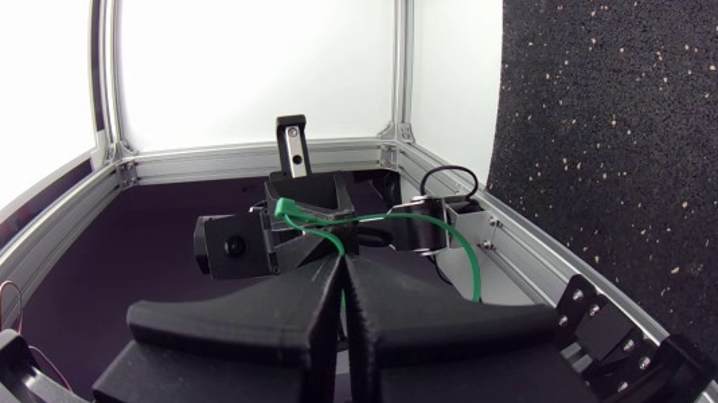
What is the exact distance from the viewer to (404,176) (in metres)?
0.743

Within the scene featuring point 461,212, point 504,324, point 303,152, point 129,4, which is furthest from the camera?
point 129,4

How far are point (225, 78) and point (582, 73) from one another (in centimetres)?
71.1

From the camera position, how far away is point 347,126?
770 millimetres

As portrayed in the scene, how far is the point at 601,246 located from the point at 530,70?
238 millimetres

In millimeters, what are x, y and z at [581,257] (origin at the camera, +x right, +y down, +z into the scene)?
(261, 70, 286)

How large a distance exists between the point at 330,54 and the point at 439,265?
0.563m

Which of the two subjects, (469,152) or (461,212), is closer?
(461,212)

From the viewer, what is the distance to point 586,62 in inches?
9.45

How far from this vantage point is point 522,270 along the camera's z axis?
365 mm

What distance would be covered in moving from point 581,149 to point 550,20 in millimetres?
162

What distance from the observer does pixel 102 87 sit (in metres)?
0.509

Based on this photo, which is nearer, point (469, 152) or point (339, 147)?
point (469, 152)

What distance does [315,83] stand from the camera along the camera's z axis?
0.704m

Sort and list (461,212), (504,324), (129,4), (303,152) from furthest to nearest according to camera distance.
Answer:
1. (129,4)
2. (461,212)
3. (303,152)
4. (504,324)

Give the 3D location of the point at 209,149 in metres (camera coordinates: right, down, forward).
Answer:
(-0.363, -0.122, 0.671)

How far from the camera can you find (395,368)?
0.040 metres

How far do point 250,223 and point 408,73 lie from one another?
0.638 m

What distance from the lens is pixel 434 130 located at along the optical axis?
64.2 cm

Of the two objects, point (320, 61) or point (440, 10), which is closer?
point (440, 10)

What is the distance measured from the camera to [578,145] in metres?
0.278

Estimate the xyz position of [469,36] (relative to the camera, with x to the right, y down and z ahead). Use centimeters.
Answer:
(20.0, -28.7, 45.8)

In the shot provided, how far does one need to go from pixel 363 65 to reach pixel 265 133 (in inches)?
11.86
